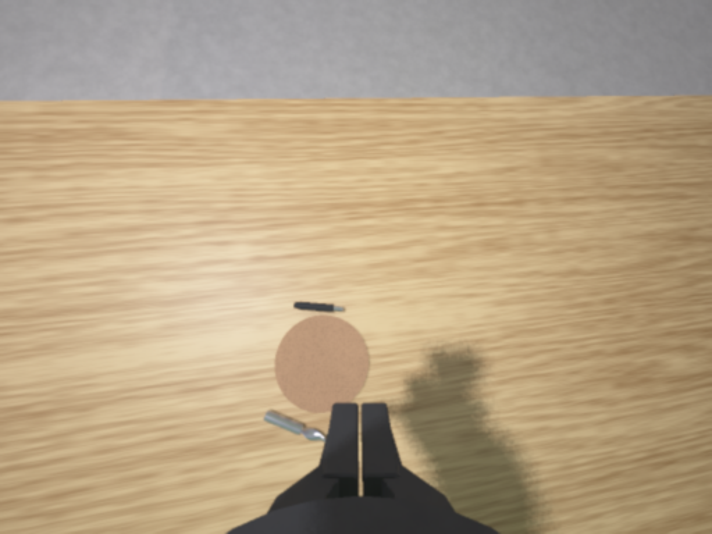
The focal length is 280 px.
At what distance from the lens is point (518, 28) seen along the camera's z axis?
5.130ft

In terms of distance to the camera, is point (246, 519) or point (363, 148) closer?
point (246, 519)

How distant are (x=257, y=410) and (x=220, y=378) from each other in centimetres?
4.7

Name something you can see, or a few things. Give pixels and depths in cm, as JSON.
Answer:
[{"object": "coaster", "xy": [321, 363], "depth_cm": 28.4}, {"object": "plug", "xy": [317, 306], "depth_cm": 29.0}]

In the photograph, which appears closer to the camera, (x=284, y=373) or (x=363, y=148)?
(x=284, y=373)

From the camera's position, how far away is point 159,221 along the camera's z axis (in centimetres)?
29.6

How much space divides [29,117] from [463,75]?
1.670 m

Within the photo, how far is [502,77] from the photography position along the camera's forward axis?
148.1 cm

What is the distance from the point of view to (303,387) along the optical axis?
0.277 metres

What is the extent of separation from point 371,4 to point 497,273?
69.94 inches

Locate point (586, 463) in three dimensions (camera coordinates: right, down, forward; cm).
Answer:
(24.2, 20.7, 30.0)

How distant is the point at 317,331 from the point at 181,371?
0.133m

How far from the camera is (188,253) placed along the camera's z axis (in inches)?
11.53

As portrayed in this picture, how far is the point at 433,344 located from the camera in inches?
12.02

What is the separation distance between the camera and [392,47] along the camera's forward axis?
1.431 metres

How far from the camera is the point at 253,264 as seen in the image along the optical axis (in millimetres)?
299

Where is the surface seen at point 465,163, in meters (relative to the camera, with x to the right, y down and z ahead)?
(0.136, -0.129, 0.356)

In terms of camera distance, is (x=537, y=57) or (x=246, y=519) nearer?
(x=246, y=519)
